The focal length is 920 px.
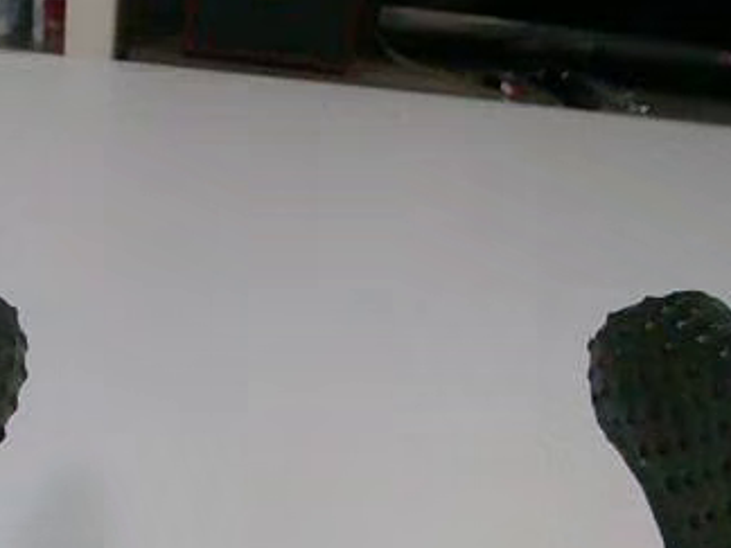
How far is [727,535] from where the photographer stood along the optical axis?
8.8 cm

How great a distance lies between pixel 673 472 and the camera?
97 millimetres

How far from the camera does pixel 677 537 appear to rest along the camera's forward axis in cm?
9.6

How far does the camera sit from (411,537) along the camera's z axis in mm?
238

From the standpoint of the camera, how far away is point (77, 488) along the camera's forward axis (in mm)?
229

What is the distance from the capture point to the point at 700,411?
9.3 centimetres

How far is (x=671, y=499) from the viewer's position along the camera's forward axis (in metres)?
0.097

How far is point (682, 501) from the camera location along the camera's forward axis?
96 millimetres

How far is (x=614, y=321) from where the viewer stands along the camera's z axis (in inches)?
4.37
